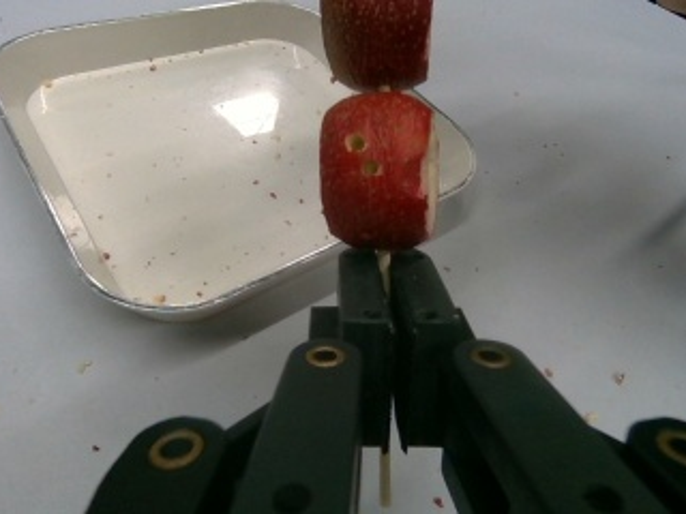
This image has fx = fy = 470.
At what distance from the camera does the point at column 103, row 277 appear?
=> 13.6 cm.
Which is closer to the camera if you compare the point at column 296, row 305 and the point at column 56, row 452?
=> The point at column 56, row 452.
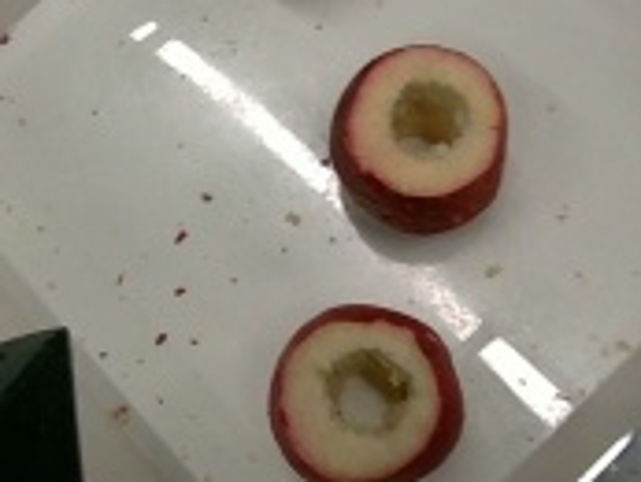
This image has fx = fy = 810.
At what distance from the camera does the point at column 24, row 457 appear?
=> 8.1 cm.
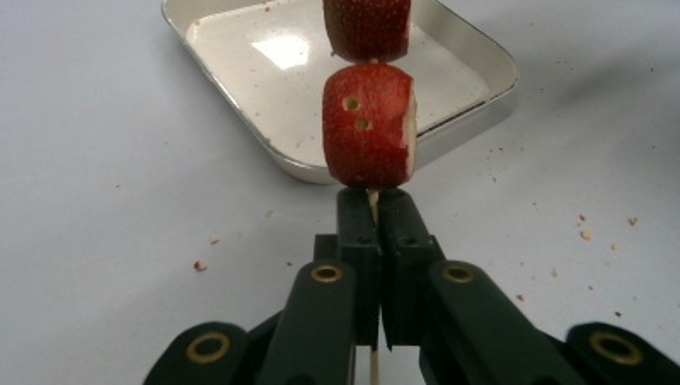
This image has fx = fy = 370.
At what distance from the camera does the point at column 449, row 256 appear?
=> 14.6 cm.
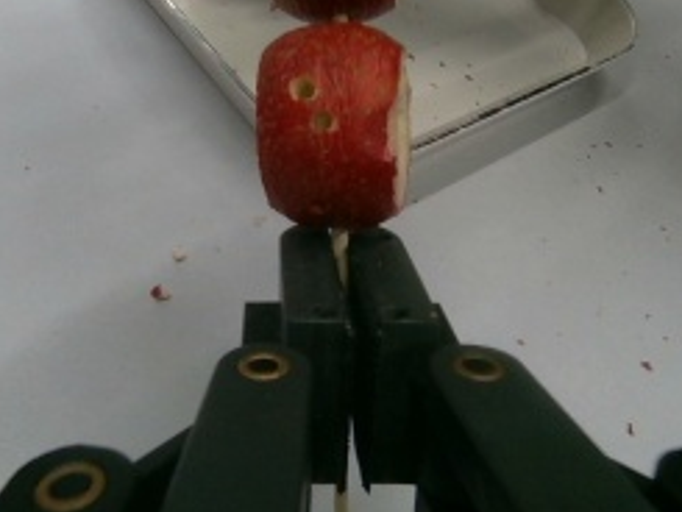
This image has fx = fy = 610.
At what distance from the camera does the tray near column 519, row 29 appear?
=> 22.3 cm.
